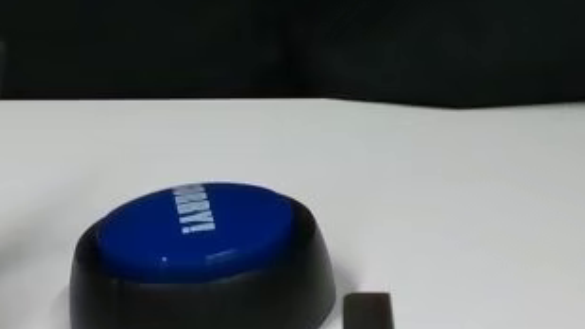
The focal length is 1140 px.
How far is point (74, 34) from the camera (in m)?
0.617
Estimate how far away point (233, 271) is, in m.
0.345
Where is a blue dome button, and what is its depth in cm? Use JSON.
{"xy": [200, 231], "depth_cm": 35.6}
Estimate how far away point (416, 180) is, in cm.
48.5
